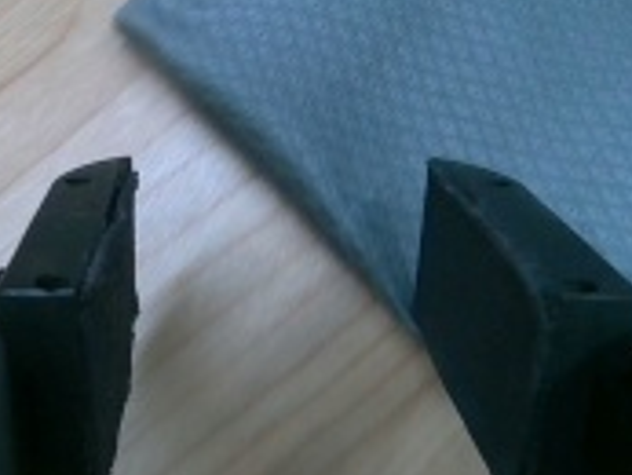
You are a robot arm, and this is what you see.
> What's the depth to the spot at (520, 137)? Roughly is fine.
12 cm
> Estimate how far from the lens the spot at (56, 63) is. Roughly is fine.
13 cm
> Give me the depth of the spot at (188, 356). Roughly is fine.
11 cm
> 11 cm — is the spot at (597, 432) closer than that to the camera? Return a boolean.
true
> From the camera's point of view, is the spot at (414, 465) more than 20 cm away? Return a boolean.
false
